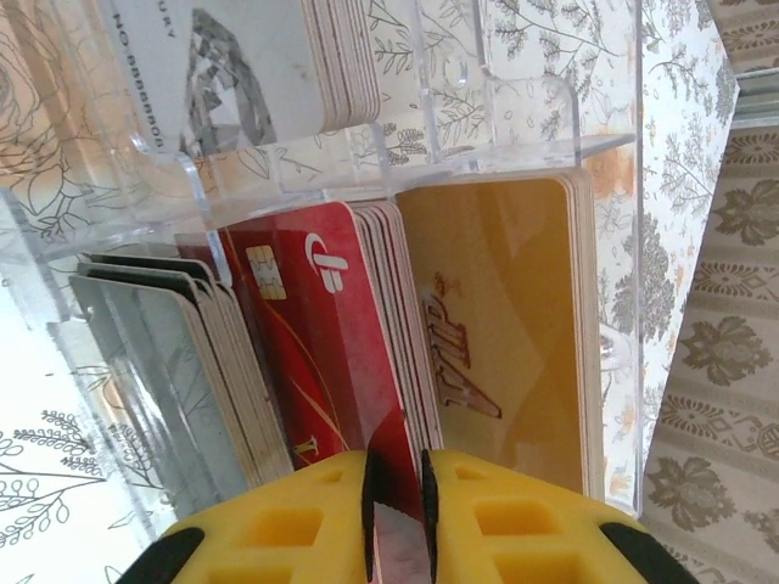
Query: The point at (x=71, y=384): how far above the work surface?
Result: 0.0 centimeters.
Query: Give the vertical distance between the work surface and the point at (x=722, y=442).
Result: 3.9 centimeters.
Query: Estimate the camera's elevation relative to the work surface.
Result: 13.9 centimeters.
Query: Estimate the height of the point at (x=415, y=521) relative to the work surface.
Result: 8.2 centimeters.
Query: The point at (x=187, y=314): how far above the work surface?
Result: 4.2 centimeters.
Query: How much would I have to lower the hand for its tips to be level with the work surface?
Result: 7.6 centimeters.
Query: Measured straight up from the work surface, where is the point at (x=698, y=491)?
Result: 3.0 centimeters.
